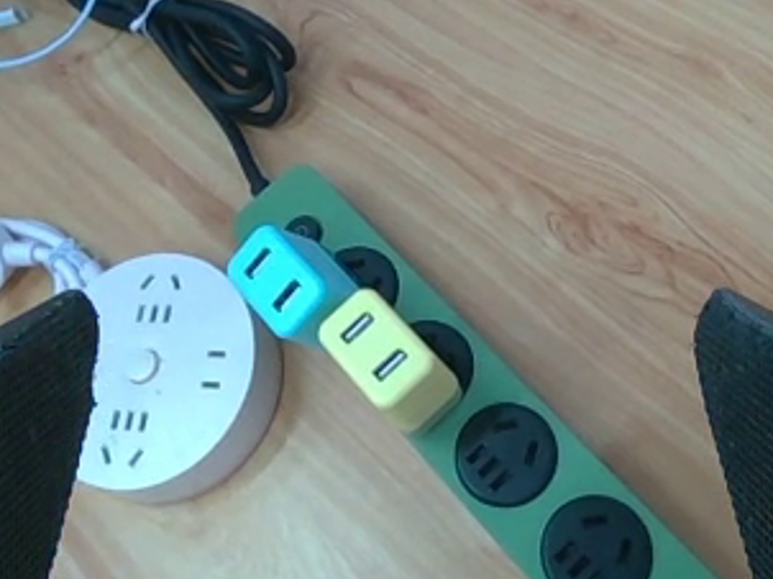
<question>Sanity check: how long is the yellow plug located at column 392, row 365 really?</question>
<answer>50 millimeters</answer>
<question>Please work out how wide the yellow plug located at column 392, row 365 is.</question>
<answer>25 millimeters</answer>
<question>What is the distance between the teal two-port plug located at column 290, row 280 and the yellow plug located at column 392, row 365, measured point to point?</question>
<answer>49 millimeters</answer>
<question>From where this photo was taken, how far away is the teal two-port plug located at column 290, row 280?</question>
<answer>347 millimeters</answer>
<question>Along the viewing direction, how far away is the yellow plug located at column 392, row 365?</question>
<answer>325 millimeters</answer>
